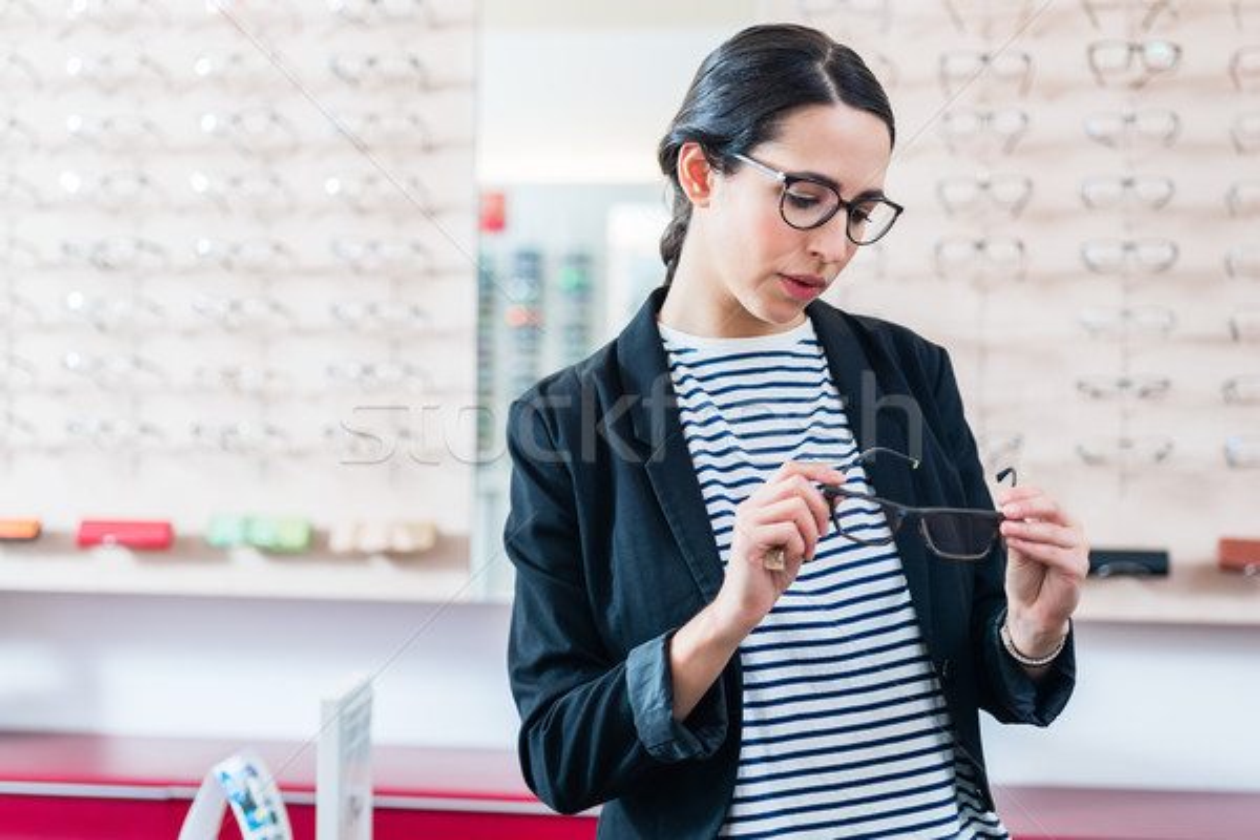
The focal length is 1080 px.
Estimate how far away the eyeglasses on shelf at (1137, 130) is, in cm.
178.2
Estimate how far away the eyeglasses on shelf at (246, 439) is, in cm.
193.9
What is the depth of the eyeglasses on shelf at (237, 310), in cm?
193.4
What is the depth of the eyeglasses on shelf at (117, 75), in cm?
194.4
